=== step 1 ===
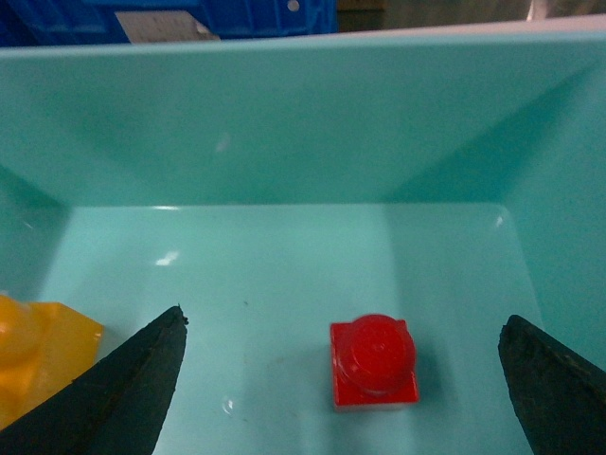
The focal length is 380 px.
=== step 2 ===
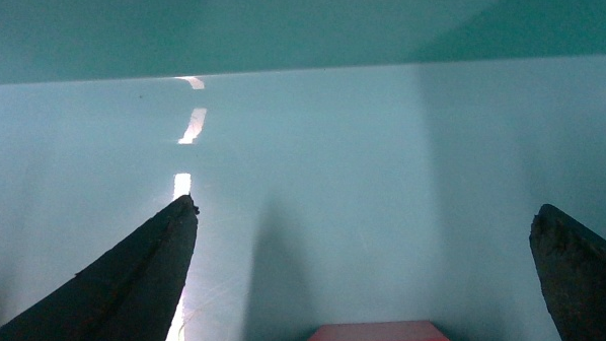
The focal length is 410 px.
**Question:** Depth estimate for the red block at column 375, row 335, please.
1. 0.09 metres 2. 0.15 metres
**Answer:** 1

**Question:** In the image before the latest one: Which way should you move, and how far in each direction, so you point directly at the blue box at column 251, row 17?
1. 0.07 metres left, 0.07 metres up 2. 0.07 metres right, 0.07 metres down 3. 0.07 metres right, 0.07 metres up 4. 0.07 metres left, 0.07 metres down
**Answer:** 1

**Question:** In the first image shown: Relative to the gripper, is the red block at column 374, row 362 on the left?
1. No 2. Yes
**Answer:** 1

